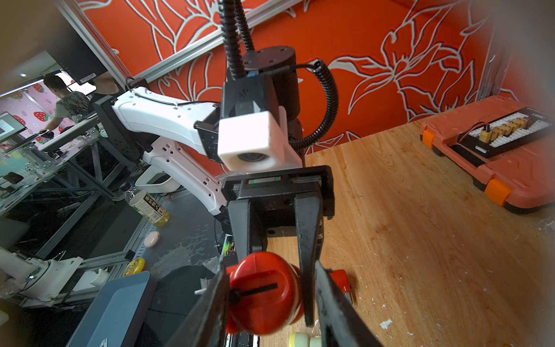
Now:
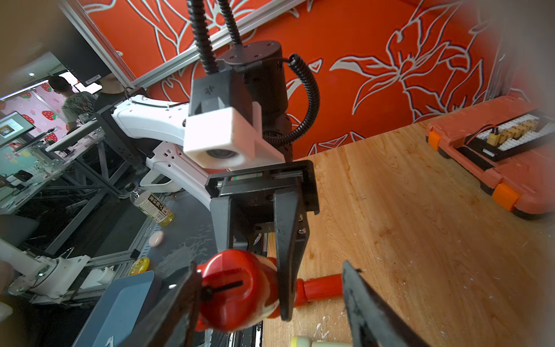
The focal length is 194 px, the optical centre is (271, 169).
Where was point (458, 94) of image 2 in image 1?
[451, 94]
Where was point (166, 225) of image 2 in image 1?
[162, 226]
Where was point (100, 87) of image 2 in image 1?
[94, 87]
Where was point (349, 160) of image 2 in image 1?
[345, 158]
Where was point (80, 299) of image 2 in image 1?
[72, 301]
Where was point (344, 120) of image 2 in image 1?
[340, 120]
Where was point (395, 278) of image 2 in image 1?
[392, 273]
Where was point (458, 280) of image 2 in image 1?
[453, 274]
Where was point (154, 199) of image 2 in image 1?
[149, 198]
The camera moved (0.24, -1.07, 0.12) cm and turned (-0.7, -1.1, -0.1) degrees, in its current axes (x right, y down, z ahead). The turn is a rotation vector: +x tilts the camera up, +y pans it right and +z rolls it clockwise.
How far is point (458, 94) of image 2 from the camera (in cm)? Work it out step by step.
Same point in image 1: (451, 94)
Lens distortion: small, but non-square pixels can throw off triangulation
Depth: about 61.2 cm
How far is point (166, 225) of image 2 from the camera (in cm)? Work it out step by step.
Same point in image 1: (162, 226)
Lens distortion: small
Corrected for the turn = (162, 226) rotated by (0.7, 1.1, 0.1) degrees = (167, 223)
Disparity in y = 223 - 225 = -2 px, too small to triangulate
Depth: about 75.7 cm
